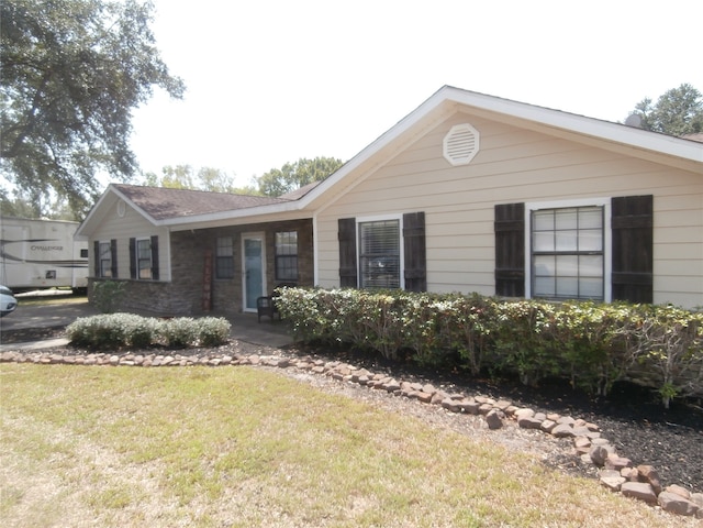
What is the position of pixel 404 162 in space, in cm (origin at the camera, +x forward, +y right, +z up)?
(695, 88, 168)

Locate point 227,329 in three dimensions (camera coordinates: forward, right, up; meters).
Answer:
(7.41, -2.18, -1.15)

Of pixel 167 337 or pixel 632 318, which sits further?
pixel 167 337

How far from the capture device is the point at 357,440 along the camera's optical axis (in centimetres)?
344

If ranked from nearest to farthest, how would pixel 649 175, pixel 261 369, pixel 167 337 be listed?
1. pixel 649 175
2. pixel 261 369
3. pixel 167 337

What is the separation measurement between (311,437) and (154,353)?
4219 mm

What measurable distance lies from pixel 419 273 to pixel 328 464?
411 centimetres

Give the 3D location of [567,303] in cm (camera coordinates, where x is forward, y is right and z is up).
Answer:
(459, 236, -43)

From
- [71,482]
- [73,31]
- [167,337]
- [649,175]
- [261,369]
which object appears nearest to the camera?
[71,482]

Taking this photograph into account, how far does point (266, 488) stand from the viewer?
9.02ft

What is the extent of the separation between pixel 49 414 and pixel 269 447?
2.49 m

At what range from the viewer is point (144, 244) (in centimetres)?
1334

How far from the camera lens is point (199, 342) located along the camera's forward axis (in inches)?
284

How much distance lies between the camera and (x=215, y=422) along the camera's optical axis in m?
3.79

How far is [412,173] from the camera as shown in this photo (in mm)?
6840

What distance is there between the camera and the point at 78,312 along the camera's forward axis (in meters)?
12.7

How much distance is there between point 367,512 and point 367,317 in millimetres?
3574

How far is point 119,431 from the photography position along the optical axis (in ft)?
12.1

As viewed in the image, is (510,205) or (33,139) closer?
(510,205)

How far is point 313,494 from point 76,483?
1.67m

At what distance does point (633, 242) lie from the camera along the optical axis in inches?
194

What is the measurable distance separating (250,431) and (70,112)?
16.9 meters

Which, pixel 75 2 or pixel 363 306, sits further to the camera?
pixel 75 2
